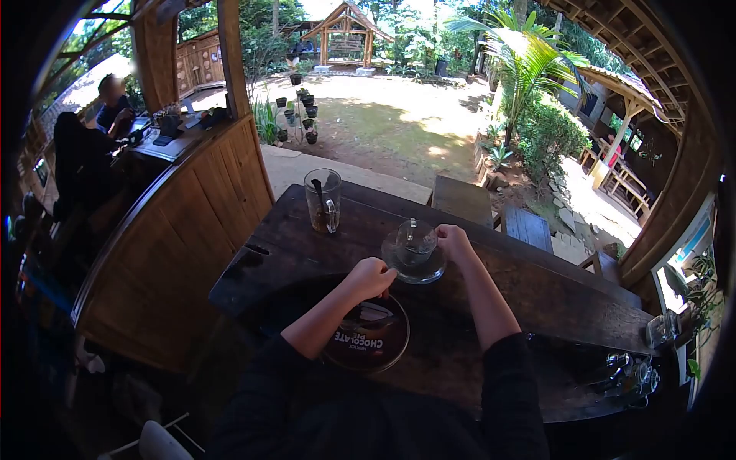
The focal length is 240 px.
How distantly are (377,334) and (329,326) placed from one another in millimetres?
134

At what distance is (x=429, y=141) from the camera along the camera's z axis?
12.033ft

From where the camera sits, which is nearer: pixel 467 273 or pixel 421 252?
pixel 467 273

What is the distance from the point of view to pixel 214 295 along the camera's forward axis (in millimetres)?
399

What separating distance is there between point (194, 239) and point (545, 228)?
1839 mm

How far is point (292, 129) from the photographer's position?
10.529 ft

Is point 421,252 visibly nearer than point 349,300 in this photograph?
No

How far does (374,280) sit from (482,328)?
0.211m

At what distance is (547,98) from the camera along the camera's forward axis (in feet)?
7.035

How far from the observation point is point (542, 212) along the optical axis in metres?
2.330

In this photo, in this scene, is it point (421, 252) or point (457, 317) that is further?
point (457, 317)

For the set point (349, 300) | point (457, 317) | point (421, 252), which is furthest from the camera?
point (457, 317)

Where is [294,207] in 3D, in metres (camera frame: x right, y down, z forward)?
(-0.195, -0.072, 0.568)

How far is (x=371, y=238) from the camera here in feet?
1.739

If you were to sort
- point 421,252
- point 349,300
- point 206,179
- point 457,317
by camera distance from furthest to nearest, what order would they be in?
point 206,179
point 457,317
point 421,252
point 349,300

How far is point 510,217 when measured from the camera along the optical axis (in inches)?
40.59

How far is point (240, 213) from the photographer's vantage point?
123.6 centimetres

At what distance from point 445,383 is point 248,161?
1362mm

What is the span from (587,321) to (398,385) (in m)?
0.545

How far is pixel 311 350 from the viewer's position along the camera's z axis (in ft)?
1.135

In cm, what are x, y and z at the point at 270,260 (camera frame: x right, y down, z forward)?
(-21.6, 5.1, 46.8)

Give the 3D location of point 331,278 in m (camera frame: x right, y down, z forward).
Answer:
(-0.081, 0.084, 0.464)

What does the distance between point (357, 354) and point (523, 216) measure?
3.592ft
